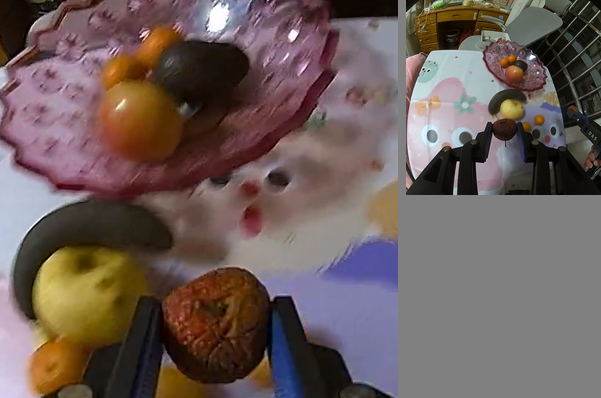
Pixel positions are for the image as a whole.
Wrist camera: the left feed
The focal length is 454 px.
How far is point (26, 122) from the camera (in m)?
0.341
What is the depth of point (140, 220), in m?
0.276
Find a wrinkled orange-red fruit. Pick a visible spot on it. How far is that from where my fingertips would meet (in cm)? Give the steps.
Where the fingertips would meet: pixel (218, 316), depth ≈ 12.9 cm
Wrinkled orange-red fruit: pixel (216, 333), depth ≈ 10.7 cm
Ahead = object depth - fingertip depth = 10.7 - 12.9 = -2.2 cm
Right of the fingertips ≈ -0.1 cm
Down from the fingertips ≈ -0.2 cm
Total distance = √(ahead² + right² + down²) = √((-2.2)² + (-0.1)² + (-0.2)²) = 2.2 cm
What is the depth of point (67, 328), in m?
0.248
